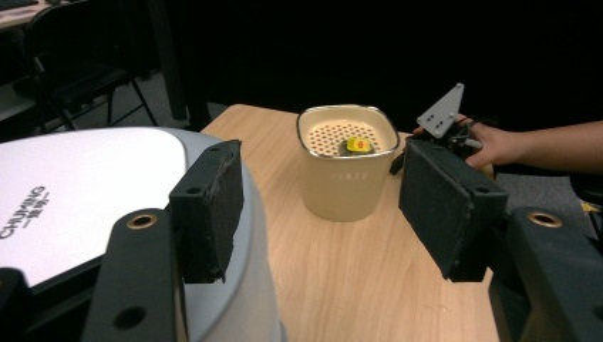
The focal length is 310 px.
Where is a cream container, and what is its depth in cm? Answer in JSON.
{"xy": [344, 177], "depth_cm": 41.7}
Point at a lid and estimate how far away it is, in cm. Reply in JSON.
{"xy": [73, 193], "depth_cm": 16.7}
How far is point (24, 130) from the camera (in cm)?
170.3
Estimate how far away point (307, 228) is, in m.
0.472
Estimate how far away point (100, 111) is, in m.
1.967
